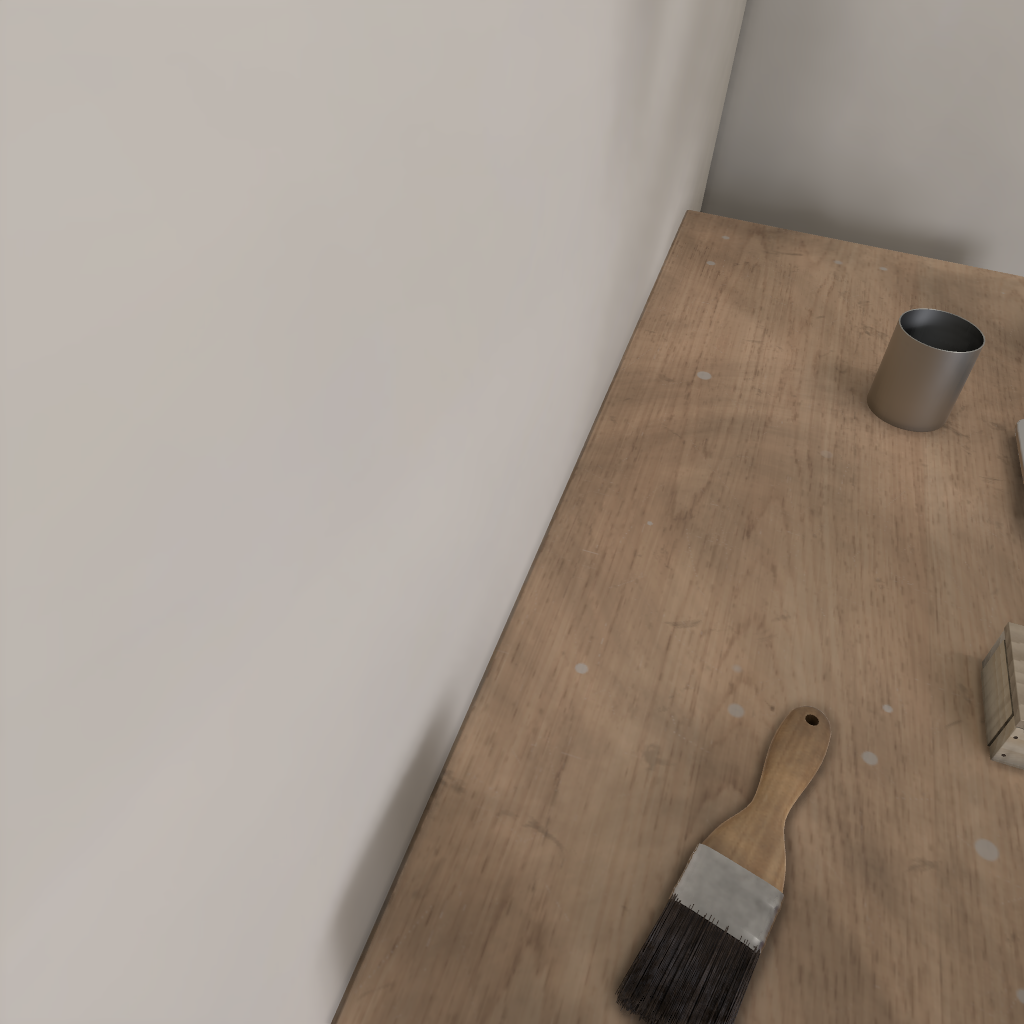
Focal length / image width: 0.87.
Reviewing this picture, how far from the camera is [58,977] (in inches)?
7.24

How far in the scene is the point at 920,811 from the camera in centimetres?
52.9

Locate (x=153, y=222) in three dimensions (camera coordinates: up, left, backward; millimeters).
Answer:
(49, 60, -150)

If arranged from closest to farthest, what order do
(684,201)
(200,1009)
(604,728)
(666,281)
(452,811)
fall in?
(200,1009)
(452,811)
(604,728)
(666,281)
(684,201)

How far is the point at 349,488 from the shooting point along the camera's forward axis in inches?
10.58

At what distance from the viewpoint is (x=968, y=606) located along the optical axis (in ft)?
2.152

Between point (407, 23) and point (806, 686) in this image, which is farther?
point (806, 686)

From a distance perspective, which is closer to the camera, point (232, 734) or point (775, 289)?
point (232, 734)

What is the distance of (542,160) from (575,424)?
319 mm

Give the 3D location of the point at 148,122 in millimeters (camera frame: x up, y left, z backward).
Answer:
(62, 58, -143)

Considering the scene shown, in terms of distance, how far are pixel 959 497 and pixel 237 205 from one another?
71.9 centimetres

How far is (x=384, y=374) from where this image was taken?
272 mm

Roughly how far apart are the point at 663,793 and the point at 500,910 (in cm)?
11.9

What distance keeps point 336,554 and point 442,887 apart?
27.7cm

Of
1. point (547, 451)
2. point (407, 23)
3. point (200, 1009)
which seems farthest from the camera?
point (547, 451)

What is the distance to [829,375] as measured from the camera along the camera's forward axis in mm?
873

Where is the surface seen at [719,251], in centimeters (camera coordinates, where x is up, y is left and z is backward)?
(30.8, -24.5, -105.4)

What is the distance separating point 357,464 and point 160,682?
97mm

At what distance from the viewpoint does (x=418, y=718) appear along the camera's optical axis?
438mm

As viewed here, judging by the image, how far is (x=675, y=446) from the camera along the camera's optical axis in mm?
772

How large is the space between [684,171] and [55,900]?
97.3 cm

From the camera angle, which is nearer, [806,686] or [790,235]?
[806,686]

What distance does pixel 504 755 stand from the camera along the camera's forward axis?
0.538 metres
